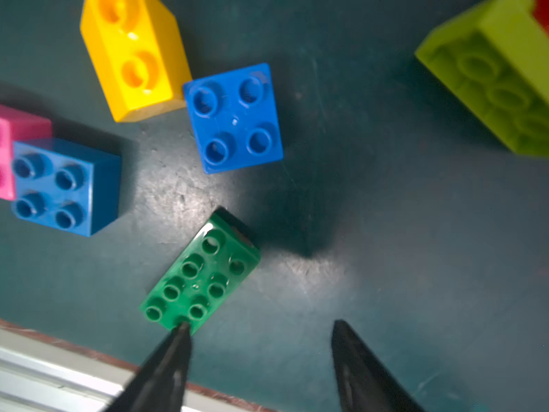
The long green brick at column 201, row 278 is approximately 3.0 cm in width.
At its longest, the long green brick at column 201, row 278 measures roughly 6.6 cm.
